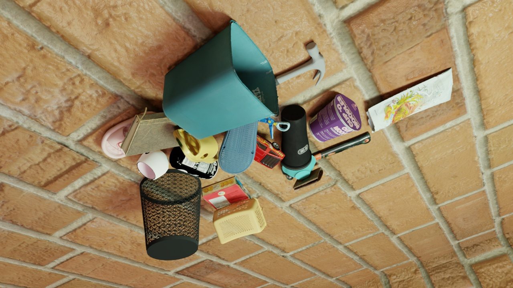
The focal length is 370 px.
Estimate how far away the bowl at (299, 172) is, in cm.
128.0
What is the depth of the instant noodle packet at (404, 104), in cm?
114.7
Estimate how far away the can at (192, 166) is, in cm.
117.1
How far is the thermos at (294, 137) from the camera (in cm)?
115.0
